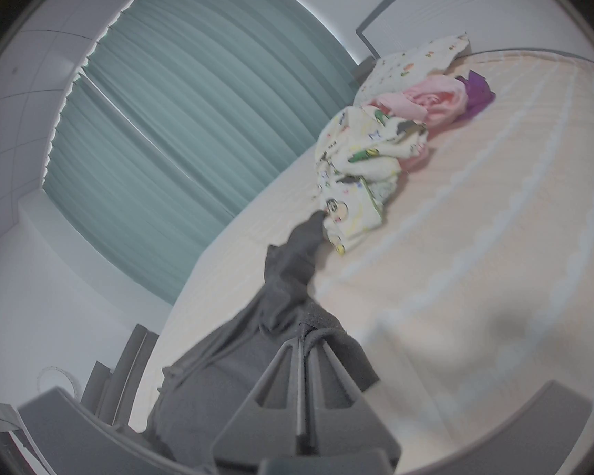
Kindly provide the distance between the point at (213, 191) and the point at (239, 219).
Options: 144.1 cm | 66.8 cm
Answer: 66.8 cm
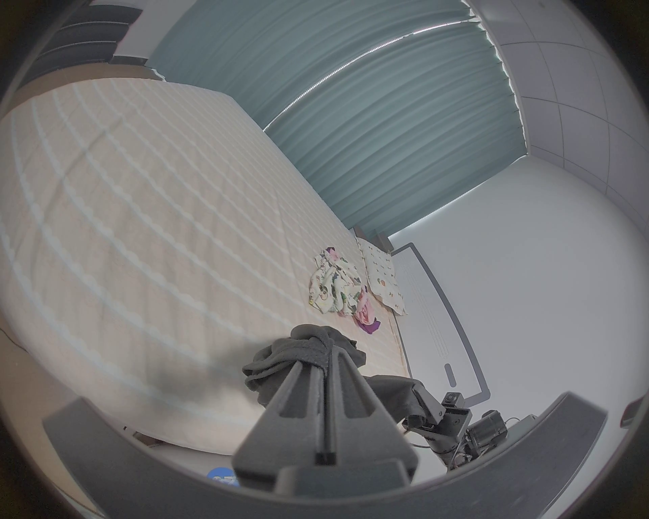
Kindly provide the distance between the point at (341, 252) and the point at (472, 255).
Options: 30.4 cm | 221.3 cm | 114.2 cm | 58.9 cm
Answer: 114.2 cm
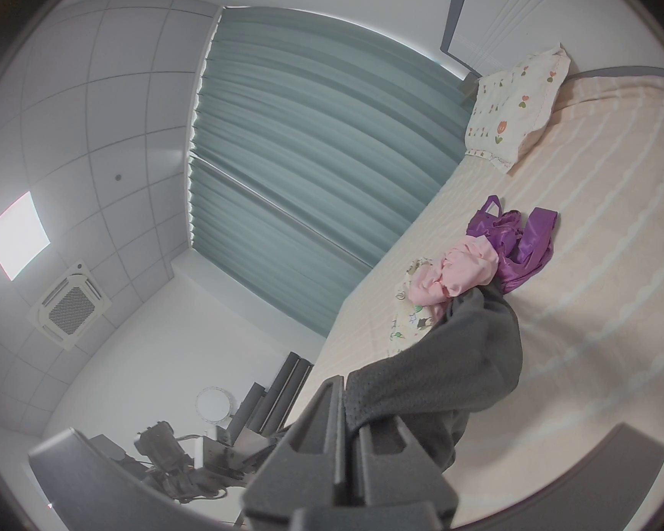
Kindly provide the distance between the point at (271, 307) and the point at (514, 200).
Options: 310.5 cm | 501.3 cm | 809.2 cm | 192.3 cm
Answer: 310.5 cm
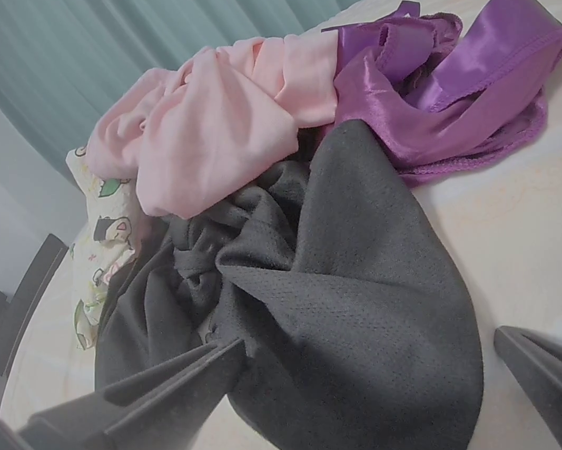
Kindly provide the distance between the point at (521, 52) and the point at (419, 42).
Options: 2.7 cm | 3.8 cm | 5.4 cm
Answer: 5.4 cm
